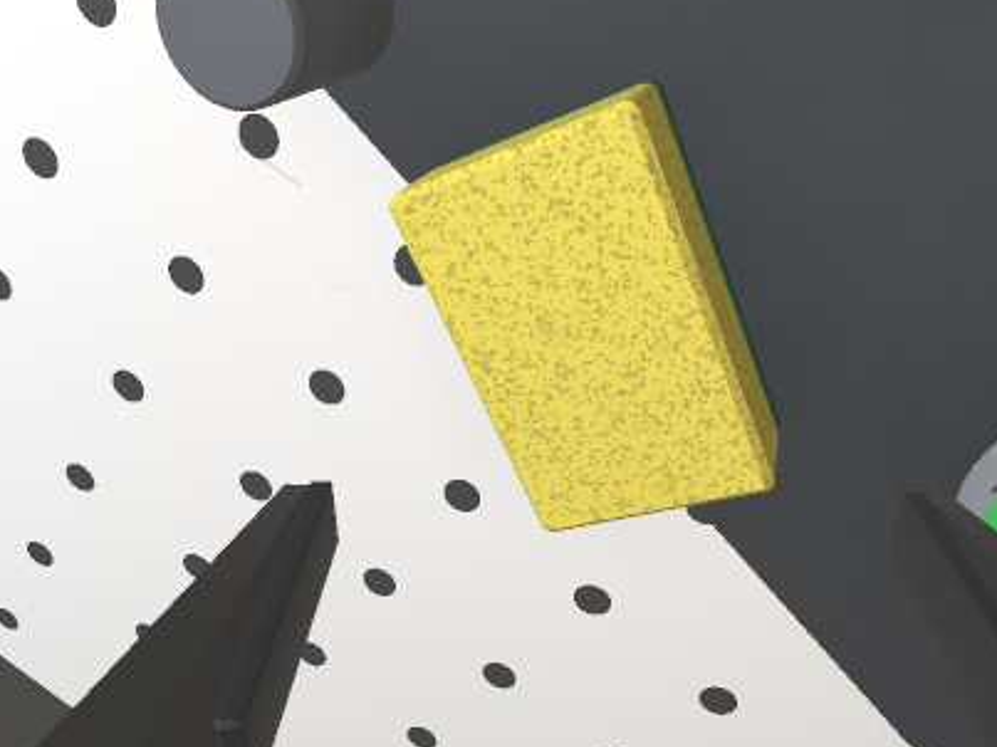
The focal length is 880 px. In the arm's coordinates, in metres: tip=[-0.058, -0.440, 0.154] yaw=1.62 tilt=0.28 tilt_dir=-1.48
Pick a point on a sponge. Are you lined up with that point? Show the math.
Sponge: at (597, 312)
Where the gripper would land: (720, 209)
Gap right in the picture ≈ -0.022 m
Gap up in the picture ≈ -0.017 m
Picture right, in the arm's axes = (cos(yaw), sin(yaw)) = (cos(1.62), sin(1.62)) = (-0.049, 0.999)
Picture up, in the arm's axes = (-sin(yaw), cos(yaw)) = (-0.999, -0.049)
Move = gap right · picture right + gap up · picture up = -0.022 · (-0.049, 0.999) + (-0.017) · (-0.999, -0.049) = (0.018, -0.021) m
New position = tip + move = (-0.058, -0.440) + (0.018, -0.021) = (-0.040, -0.461) m
Length of the move = √(0.018² + (-0.021)²) = 0.028 m
Lined up (within 0.02 m)? 0.028 ≥ 0.02, so no
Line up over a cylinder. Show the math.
Cylinder: at (270, 13)
Where the gripper would land: (720, 209)
Gap right in the picture ≈ -0.086 m
Gap up in the picture ≈ 0.042 m
Picture right, in the arm's axes = (cos(yaw), sin(yaw)) = (cos(1.62), sin(1.62)) = (-0.049, 0.999)
Picture up, in the arm's axes = (-sin(yaw), cos(yaw)) = (-0.999, -0.049)
Move = gap right · picture right + gap up · picture up = -0.086 · (-0.049, 0.999) + 0.042 · (-0.999, -0.049) = (-0.038, -0.088) m
New position = tip + move = (-0.058, -0.440) + (-0.038, -0.088) = (-0.096, -0.528) m
Length of the move = √((-0.038)² + (-0.088)²) = 0.096 m
Lined up before moving (within 0.02 m)? 0.096 ≥ 0.02, so no
